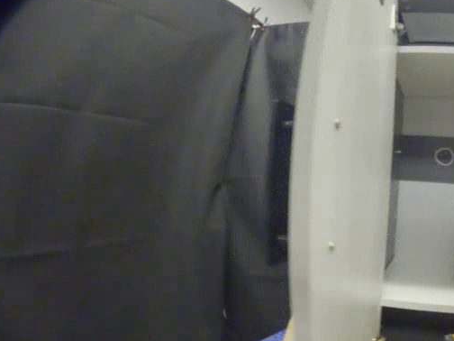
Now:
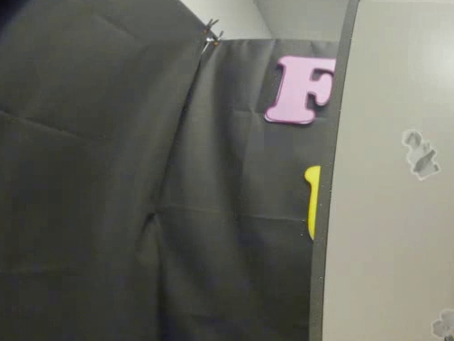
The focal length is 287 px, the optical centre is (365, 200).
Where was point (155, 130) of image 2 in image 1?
[215, 111]
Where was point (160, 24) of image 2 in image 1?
[204, 17]
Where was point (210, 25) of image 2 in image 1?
[253, 13]
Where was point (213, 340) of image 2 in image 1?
[273, 301]
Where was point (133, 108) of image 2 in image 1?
[192, 94]
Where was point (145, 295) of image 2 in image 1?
[211, 260]
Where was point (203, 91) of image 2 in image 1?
[256, 73]
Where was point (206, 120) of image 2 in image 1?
[263, 99]
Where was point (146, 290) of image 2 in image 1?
[212, 256]
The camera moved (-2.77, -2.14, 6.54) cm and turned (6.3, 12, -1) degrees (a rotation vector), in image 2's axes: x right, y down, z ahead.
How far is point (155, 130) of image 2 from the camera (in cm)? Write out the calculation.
Match in image 1: (215, 111)
Lens distortion: too large to triangulate
Depth by eye ≈ 74.3 cm
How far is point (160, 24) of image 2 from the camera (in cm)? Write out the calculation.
Match in image 1: (204, 17)
Lens distortion: too large to triangulate
Depth by eye ≈ 65.7 cm
